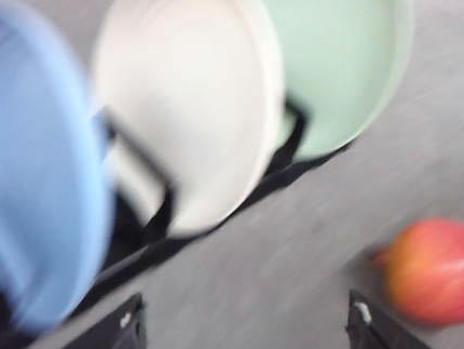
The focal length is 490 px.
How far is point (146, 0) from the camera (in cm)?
40.2
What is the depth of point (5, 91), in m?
0.351
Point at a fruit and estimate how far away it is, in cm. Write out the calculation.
Location: (439, 270)
Edge pixels: (426, 218), (453, 324)
Apparent size = √((453 − 426)² + (324 − 218)²) = 109 px
True size ≈ 8.0 cm
Depth = focal length × true size ÷ apparent size = 490 × 8.0 ÷ 109 = 36.0 cm
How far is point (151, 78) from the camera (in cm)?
42.6
